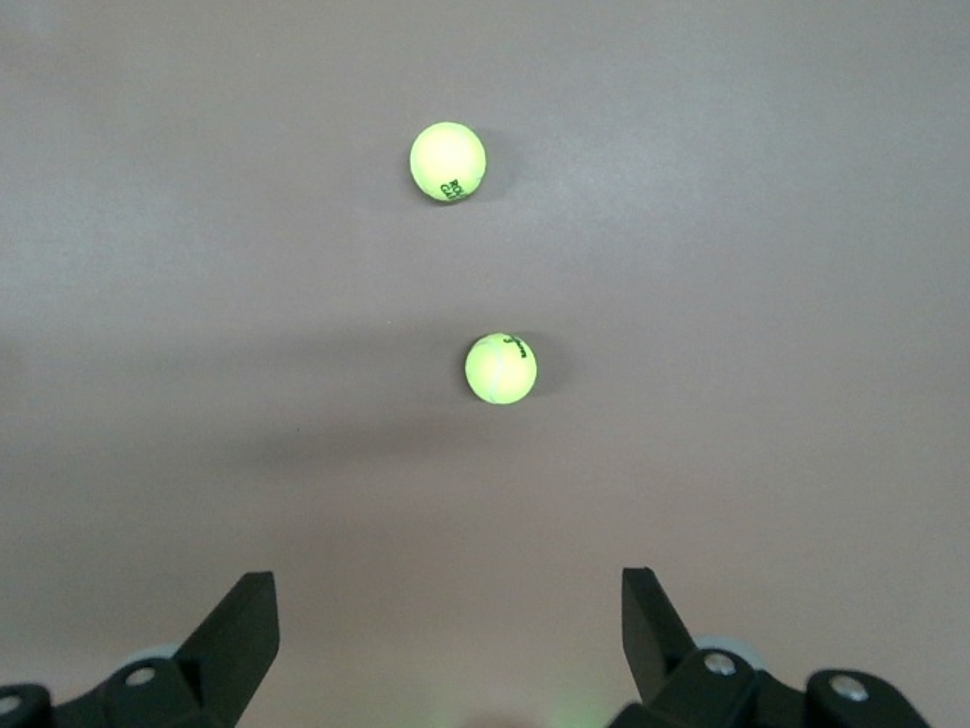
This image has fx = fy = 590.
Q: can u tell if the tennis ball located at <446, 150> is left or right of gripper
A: left
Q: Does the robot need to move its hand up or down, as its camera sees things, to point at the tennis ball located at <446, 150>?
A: up
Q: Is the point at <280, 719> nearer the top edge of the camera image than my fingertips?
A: no
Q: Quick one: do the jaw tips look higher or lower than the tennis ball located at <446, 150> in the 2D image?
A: lower
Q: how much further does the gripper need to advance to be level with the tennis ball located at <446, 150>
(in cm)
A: 35.4 centimeters
